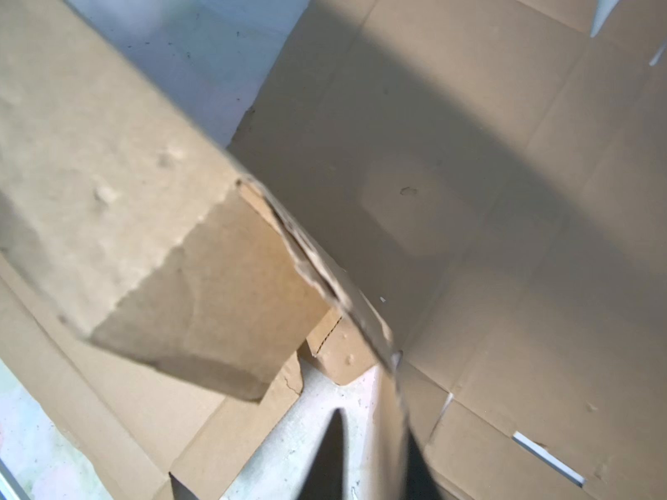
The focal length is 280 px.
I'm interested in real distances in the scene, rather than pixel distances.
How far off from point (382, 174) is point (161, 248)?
0.592ft

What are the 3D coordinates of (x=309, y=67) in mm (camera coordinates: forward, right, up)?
(248, -19, 144)

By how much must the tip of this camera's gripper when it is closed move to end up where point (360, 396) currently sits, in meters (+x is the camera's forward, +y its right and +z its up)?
(0.128, 0.013, -0.056)

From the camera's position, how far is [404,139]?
0.23 m

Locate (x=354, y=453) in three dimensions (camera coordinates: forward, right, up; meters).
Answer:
(0.218, 0.018, -0.152)

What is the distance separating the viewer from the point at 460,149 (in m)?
0.22

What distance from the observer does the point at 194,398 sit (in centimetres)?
23.2

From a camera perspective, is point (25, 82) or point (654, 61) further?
point (654, 61)

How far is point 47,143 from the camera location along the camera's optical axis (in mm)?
85

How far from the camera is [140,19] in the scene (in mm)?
286

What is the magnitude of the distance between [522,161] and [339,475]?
0.23 metres

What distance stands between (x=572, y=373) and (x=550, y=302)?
5.1 centimetres

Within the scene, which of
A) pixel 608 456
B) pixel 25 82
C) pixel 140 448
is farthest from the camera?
pixel 140 448

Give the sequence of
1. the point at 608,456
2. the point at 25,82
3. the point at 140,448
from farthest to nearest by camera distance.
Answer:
1. the point at 140,448
2. the point at 608,456
3. the point at 25,82

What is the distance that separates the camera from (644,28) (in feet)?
0.64

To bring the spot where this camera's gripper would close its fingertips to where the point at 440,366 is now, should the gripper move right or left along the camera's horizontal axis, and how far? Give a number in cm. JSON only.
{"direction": "right", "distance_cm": 7.5}

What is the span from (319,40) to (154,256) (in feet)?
0.79

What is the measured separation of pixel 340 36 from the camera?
9.62 inches

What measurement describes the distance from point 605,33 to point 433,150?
0.15 metres

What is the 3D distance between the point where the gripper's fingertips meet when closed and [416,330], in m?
0.13

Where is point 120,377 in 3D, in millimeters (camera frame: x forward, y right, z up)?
(256, -179, -102)

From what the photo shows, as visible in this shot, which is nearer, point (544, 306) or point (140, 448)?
point (544, 306)

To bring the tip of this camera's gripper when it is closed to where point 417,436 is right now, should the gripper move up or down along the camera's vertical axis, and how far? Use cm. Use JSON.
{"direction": "down", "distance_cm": 7.9}

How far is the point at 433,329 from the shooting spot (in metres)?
0.21

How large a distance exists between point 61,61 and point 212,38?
223mm

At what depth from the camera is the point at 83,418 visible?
263mm

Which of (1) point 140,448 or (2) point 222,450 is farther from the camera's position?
(1) point 140,448
